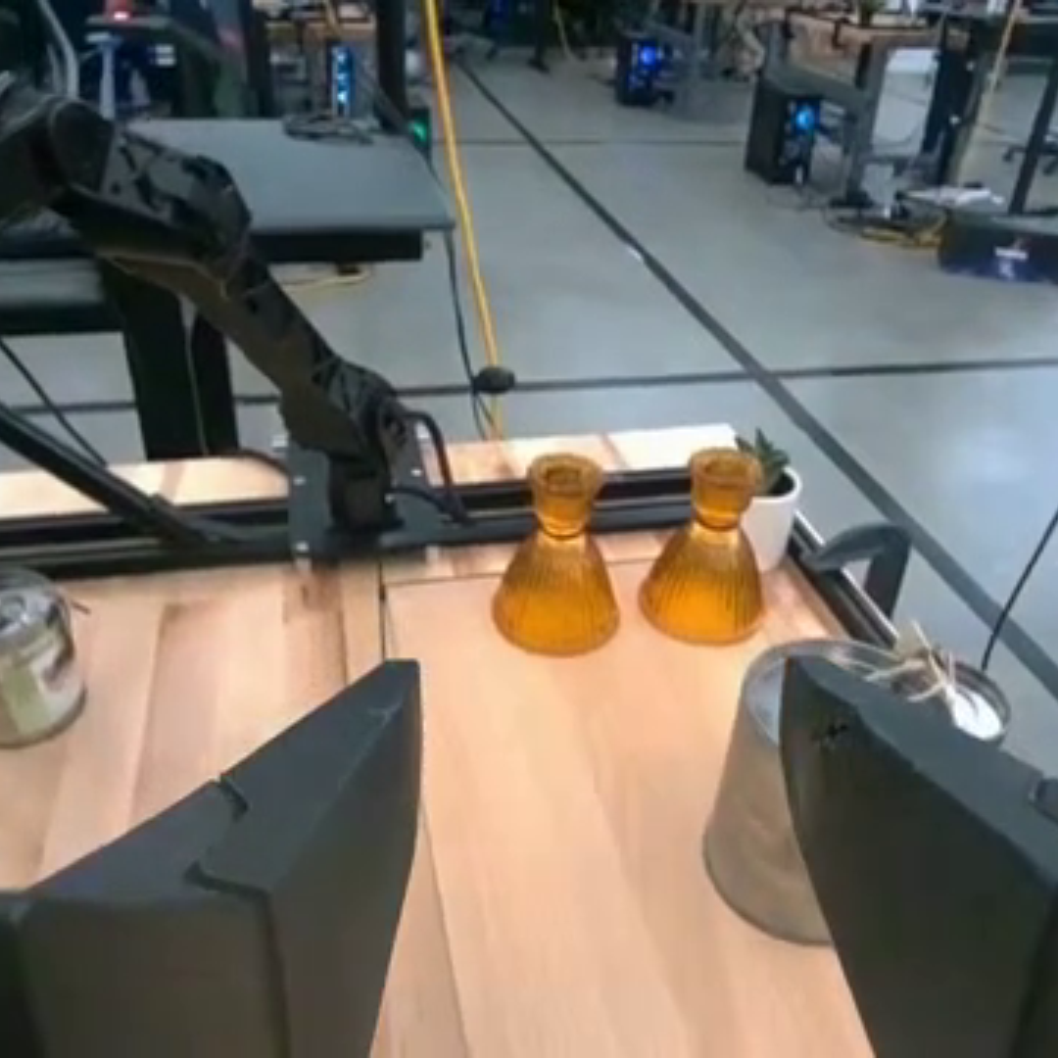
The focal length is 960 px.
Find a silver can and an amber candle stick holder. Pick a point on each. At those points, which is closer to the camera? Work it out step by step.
Silver can: at (1, 612), depth: about 59.6 cm
Amber candle stick holder: at (556, 606), depth: about 49.7 cm
Comparison: 49.7 < 59.6
Closer: amber candle stick holder
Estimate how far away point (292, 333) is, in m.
0.624
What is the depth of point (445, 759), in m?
0.435
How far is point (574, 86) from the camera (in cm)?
723.6
